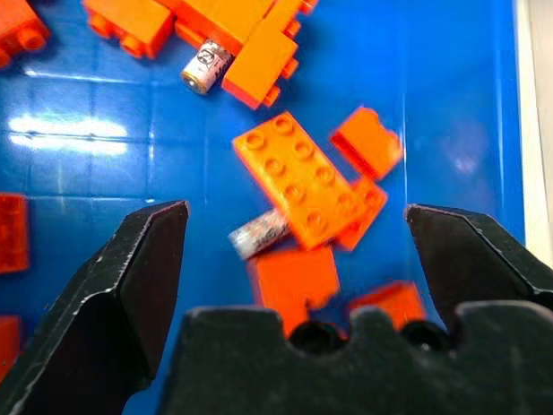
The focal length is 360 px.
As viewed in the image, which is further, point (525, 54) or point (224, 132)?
point (525, 54)

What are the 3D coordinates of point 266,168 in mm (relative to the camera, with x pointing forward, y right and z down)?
(140, -4, -16)

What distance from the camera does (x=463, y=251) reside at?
7.6 cm

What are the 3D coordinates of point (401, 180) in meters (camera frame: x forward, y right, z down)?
(0.169, 0.059, -0.013)

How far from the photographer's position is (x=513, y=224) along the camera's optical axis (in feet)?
0.404

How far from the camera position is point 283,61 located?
13.6 centimetres

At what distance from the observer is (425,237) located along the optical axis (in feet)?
0.312

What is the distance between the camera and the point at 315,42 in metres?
0.166

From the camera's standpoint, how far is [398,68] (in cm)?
17.7

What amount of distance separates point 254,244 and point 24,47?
11.5cm

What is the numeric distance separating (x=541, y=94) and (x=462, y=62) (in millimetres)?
95

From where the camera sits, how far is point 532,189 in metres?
0.194

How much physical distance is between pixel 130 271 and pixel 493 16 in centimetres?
15.4

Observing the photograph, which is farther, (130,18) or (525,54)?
(525,54)

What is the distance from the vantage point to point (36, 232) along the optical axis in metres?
0.130

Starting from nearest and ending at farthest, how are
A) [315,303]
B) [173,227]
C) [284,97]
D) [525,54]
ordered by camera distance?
[173,227], [315,303], [284,97], [525,54]

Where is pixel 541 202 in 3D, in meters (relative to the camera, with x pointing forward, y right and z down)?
(0.194, 0.146, -0.003)

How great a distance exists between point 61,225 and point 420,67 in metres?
0.171

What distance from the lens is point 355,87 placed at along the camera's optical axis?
0.553 feet

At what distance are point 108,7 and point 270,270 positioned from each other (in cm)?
11.6

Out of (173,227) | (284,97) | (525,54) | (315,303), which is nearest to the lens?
(173,227)

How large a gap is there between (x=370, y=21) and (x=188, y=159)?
114 millimetres
